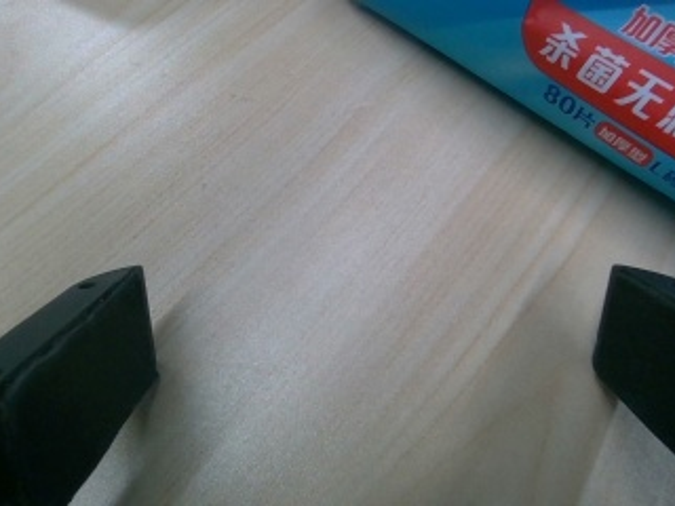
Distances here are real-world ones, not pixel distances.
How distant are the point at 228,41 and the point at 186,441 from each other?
0.116 m

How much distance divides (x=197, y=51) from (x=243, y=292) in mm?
82

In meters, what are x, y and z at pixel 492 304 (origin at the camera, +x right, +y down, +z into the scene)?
(0.035, 0.012, 0.106)

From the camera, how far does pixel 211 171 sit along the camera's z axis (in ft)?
0.392

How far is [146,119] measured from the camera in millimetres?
127

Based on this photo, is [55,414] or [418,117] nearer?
[55,414]

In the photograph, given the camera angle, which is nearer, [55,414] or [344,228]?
[55,414]

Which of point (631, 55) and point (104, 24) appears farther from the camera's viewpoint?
point (104, 24)

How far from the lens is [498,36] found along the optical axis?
0.392 ft

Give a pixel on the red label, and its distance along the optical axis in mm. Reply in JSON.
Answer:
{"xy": [659, 93], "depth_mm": 100}

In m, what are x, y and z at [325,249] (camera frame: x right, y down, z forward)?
(-0.003, -0.001, 0.110)

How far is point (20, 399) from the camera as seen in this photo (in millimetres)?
51

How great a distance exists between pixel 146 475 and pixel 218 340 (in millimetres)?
29

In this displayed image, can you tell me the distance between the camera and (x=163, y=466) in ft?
0.291

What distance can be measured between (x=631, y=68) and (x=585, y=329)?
0.193 feet

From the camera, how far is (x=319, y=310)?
0.340ft

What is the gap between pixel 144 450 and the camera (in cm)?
9.0

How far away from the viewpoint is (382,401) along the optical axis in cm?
9.6
